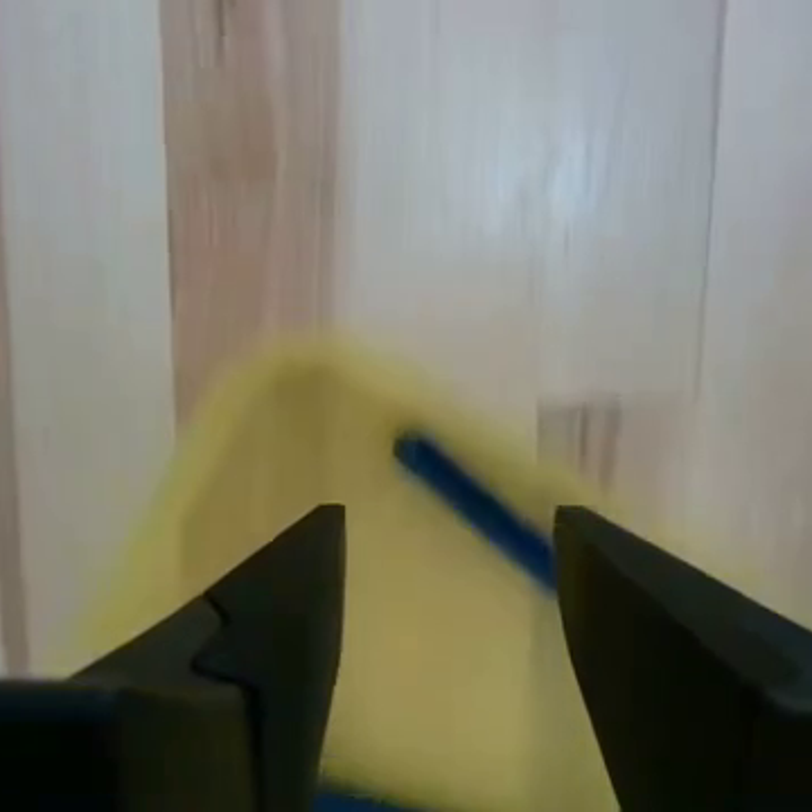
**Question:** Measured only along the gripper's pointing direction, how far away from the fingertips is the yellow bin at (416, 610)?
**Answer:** 6.5 cm.

